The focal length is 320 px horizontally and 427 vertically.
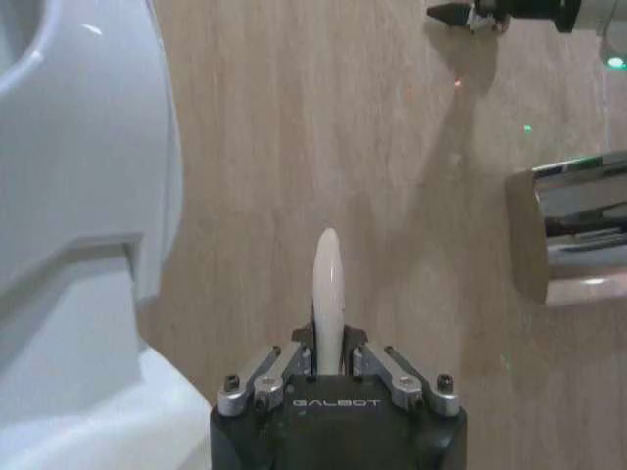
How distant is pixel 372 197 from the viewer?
1.681 ft

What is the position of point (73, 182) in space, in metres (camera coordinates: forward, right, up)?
(0.188, -0.143, 0.025)

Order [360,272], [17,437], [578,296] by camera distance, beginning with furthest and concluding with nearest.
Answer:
[360,272] > [578,296] > [17,437]

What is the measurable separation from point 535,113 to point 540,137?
0.03 metres

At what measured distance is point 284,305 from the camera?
0.56 m

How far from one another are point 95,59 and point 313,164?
365mm

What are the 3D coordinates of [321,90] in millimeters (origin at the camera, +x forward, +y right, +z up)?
(526, 13, 186)

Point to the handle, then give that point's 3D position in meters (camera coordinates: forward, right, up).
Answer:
(327, 288), at (0.190, 0.008, -0.022)

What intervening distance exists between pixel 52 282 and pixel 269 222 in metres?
0.37

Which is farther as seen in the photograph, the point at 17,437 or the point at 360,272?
the point at 360,272

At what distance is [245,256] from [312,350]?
1.366ft

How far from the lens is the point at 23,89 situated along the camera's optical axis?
0.16 metres

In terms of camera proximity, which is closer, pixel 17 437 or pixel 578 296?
pixel 17 437

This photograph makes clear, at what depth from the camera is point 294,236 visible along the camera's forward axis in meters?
0.54

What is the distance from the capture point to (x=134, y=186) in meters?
0.23

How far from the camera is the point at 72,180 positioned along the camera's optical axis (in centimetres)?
18.6

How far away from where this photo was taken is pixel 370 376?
0.456 ft

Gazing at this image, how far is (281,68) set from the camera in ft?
1.78
